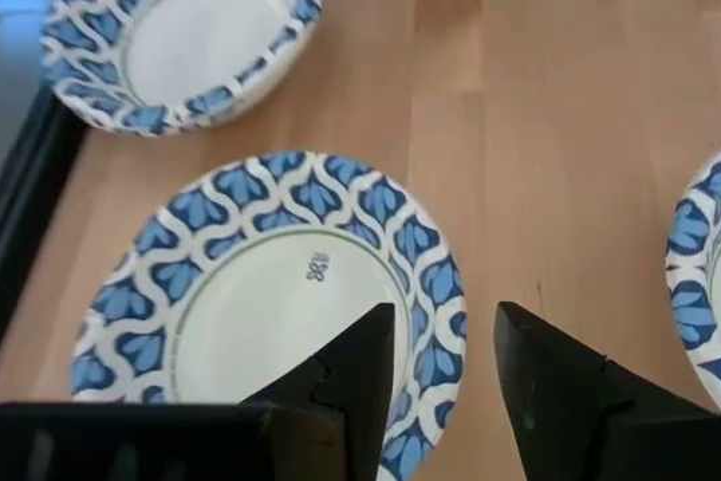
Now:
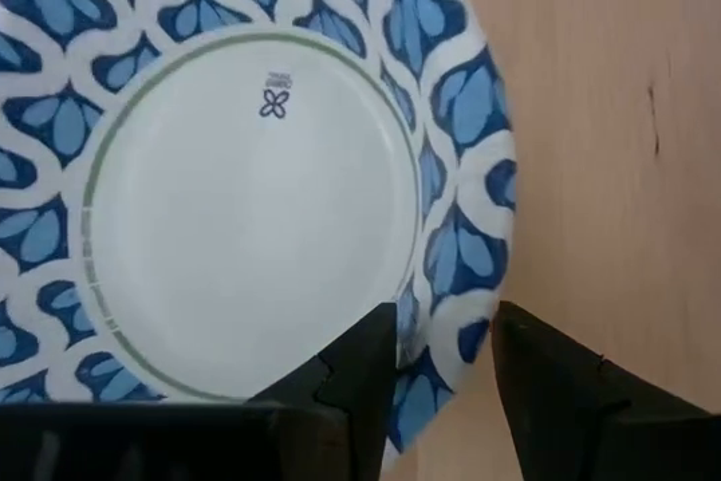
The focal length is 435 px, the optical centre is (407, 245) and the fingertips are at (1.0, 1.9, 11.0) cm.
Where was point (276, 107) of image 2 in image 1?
[317, 274]
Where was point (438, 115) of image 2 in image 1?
[424, 287]
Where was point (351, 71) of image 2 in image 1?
[369, 255]
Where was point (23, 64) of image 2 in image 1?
[169, 244]
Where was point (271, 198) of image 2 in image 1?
[304, 327]
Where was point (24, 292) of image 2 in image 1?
[134, 392]
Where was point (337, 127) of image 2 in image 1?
[354, 285]
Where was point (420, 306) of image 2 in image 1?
[412, 397]
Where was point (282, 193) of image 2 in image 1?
[312, 324]
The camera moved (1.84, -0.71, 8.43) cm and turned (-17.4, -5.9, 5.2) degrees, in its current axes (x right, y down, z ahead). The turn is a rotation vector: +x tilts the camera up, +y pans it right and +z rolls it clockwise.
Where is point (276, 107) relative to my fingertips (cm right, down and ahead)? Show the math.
Match in image 1: (317, 274)
Lens distortion: small
Corrected for the turn = (317, 274) rotated by (17.4, 5.9, -5.2) degrees = (359, 147)
Shift in x = 359 - 276 = 83 px
Pixels from centre = 359 - 407 = -48 px
Depth = (focal length × move right - pixels from centre × move ahead) / shift = (435 × 1.84 - (-48) × 8.43) / 83 = (800.4 - (-404.64)) / 83 = 1205.04 / 83 = 14.5 cm
Right of the camera = (x - centre x) × depth / focal length = (276 - 407) × 14.5 / 435 = -4.4 cm
Down from the camera = (y - centre y) × depth / focal length = (107 - 245) × 14.5 / 435 = -4.6 cm
From the fingertips = (right, down, depth) - fingertips = (-4.4, -4.6, 14.5) - (1.0, 1.9, 11.0) = (-5.4, -6.5, 3.5) cm
Would closing now pinch that exact spot? no
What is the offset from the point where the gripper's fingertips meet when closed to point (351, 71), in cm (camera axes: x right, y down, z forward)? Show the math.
Match in image 1: (369, 255)
Lens distortion: small
Corrected for the turn = (369, 255) rotated by (17.4, 5.9, -5.2) degrees = (408, 121)
Shift in x = 408 - 351 = 57 px
Pixels from centre = 408 - 407 = 1 px
Depth = (focal length × move right - pixels from centre × move ahead) / shift = (435 × 1.84 - 1 × 8.43) / 57 = (800.4 - 8.43) / 57 = 791.97 / 57 = 13.9 cm
Right of the camera = (x - centre x) × depth / focal length = (351 - 407) × 13.9 / 435 = -1.8 cm
Down from the camera = (y - centre y) × depth / focal length = (71 - 245) × 13.9 / 435 = -5.6 cm
From the fingertips = (right, down, depth) - fingertips = (-1.8, -5.6, 13.9) - (1.0, 1.9, 11.0) = (-2.8, -7.5, 2.9) cm
Would closing now pinch that exact spot? no
